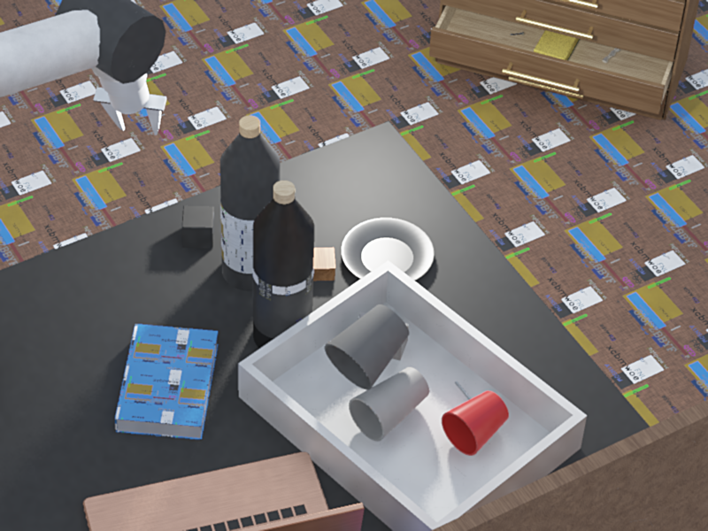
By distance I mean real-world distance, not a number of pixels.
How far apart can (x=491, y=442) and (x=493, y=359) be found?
0.395 ft

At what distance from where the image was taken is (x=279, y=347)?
292.9 cm

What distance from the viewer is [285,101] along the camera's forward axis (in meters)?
4.501

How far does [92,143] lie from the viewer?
4389 mm

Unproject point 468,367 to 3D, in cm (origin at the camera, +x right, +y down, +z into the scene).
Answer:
(17.0, 15.1, 300.2)

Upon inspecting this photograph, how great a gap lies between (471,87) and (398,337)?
175.6cm

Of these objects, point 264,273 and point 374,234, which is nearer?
point 264,273

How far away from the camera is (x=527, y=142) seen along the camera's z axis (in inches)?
174.77

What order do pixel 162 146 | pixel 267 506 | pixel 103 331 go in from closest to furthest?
1. pixel 267 506
2. pixel 103 331
3. pixel 162 146

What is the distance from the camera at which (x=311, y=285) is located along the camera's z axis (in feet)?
9.640

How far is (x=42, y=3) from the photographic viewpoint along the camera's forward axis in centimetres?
469.9

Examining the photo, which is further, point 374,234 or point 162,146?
point 162,146

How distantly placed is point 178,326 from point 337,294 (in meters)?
0.249

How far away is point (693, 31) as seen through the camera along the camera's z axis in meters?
4.710

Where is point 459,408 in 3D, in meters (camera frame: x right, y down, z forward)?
(0.149, 0.202, 2.864)

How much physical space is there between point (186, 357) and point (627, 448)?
0.816 meters

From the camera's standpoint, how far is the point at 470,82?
4.564 metres
